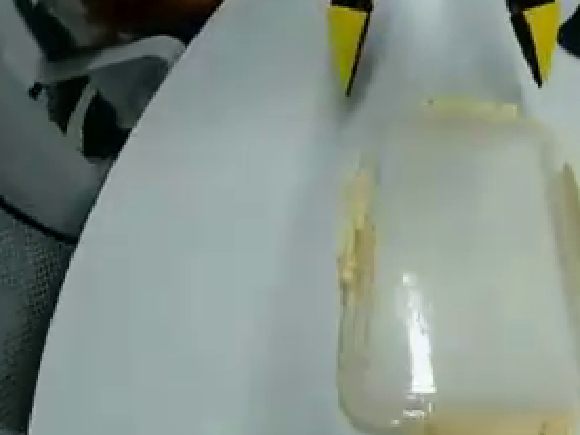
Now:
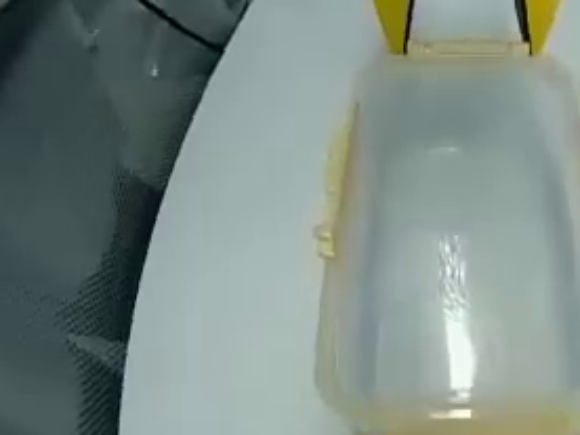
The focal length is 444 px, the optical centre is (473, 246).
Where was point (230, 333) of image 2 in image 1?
out of view
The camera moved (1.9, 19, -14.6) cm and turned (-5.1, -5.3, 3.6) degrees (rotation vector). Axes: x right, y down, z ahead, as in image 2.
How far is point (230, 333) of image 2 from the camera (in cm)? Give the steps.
In image 1: out of view, so can't triangulate
Depth by eye ≈ 20.7 cm
